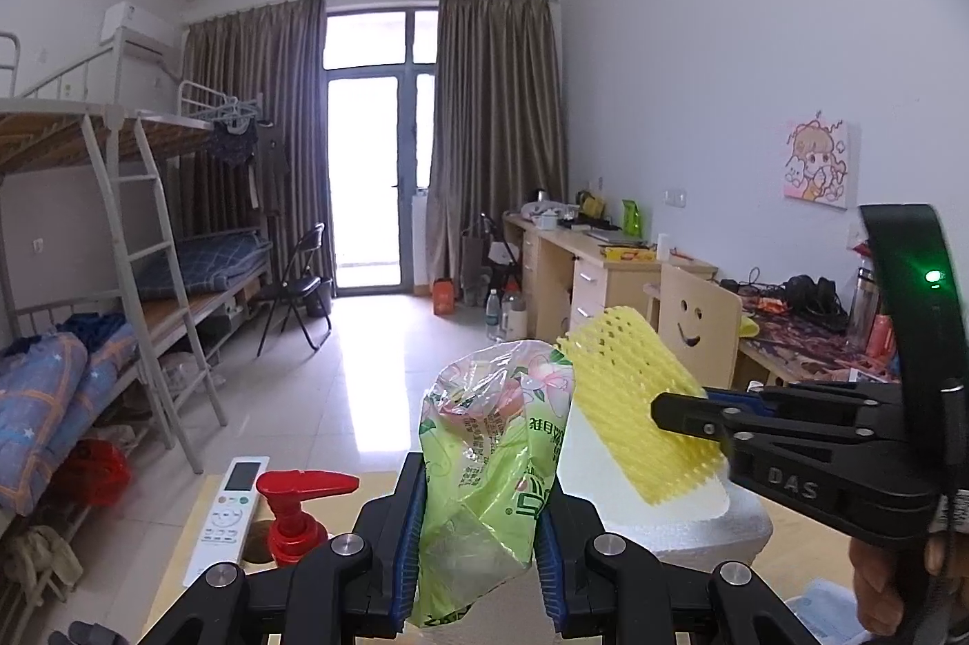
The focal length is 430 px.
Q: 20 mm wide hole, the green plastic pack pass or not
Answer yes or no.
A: no
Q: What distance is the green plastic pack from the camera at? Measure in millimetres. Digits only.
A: 98
